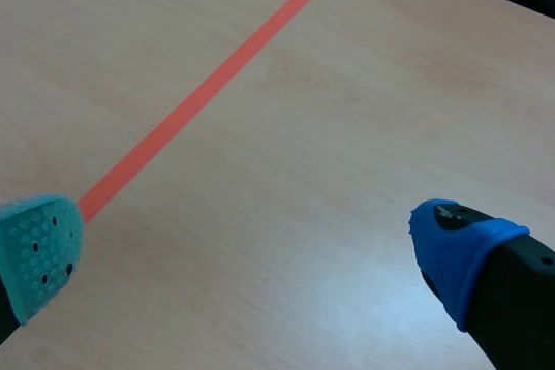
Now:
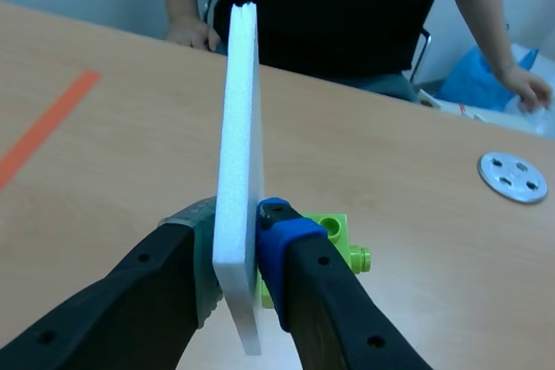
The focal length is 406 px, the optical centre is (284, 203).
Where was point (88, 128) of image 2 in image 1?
[323, 15]
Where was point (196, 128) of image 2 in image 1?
[408, 31]
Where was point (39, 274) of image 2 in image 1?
[289, 109]
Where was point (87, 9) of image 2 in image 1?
out of view
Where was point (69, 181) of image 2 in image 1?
[309, 51]
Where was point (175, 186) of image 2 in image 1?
[386, 72]
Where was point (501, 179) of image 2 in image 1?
out of view
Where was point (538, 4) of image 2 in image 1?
out of view
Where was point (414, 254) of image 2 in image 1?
out of view
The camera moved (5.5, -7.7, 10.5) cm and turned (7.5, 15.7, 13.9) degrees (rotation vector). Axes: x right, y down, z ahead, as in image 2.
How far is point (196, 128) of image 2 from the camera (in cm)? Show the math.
Match in image 1: (408, 31)
Lens distortion: small
With the camera's turn undone = (408, 31) rotated by (-7.5, -15.7, -13.9) degrees = (256, 85)
Disparity in x = 256 - 196 = 60 px
Pixels from centre = 256 - 284 = -28 px
Depth = (focal length * move right - pixels from centre * move ahead) / disparity = (406 * 5.5 - (-28) * 10.5) / 60 = (2233 - (-294)) / 60 = 2527 / 60 = 42.1 cm
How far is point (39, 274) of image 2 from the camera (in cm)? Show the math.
Match in image 1: (289, 109)
Lens distortion: small
With the camera's turn undone = (289, 109) rotated by (-7.5, -15.7, -13.9) degrees = (160, 176)
Disparity in x = 160 - 39 = 121 px
Pixels from centre = 160 - 284 = -124 px
Depth = (focal length * move right - pixels from centre * move ahead) / disparity = (406 * 5.5 - (-124) * 10.5) / 121 = (2233 - (-1302)) / 121 = 3535 / 121 = 29.2 cm
